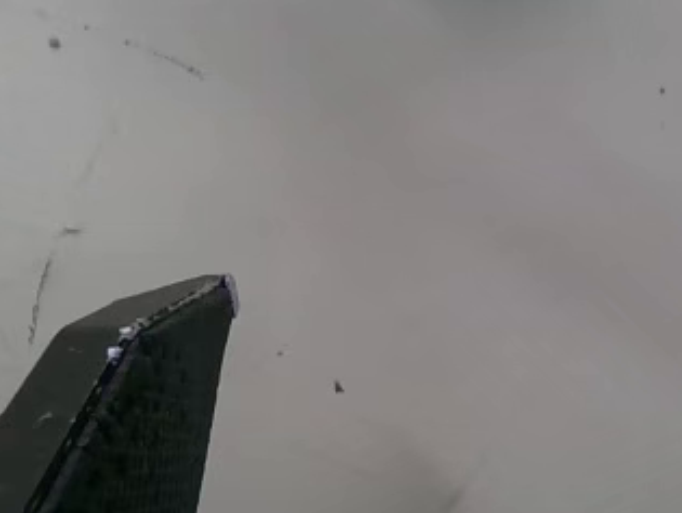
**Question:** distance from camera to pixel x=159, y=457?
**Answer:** Roughly 8 centimeters

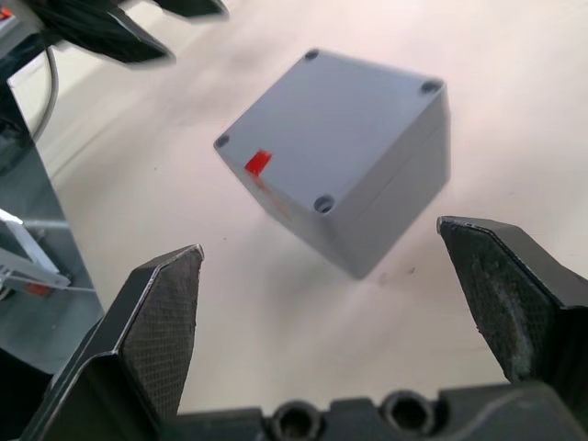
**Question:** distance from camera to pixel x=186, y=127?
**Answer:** Roughly 28 centimeters

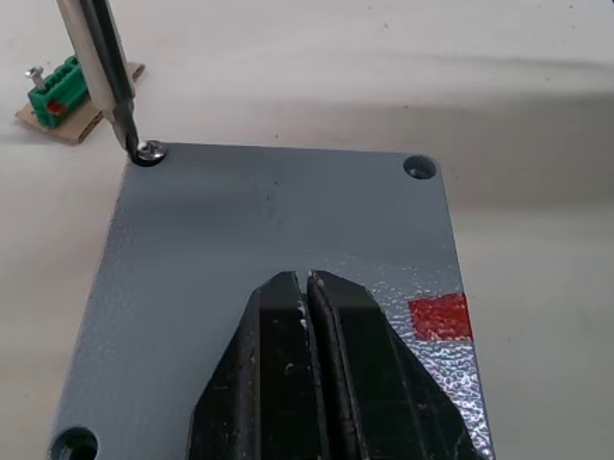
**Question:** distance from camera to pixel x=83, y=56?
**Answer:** Roughly 11 centimeters

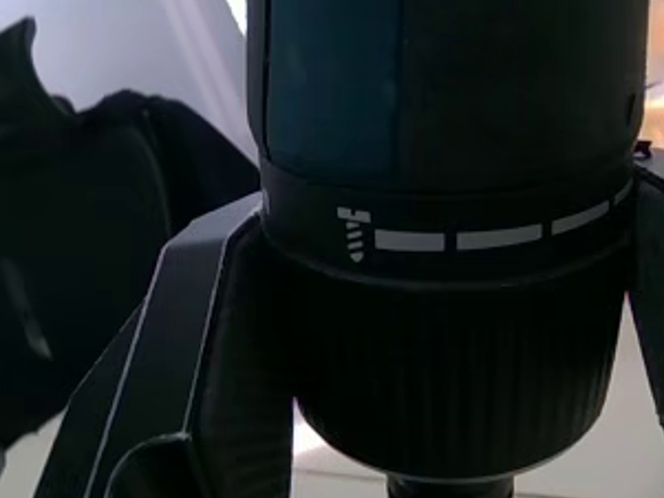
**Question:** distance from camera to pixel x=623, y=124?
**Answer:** Roughly 8 centimeters

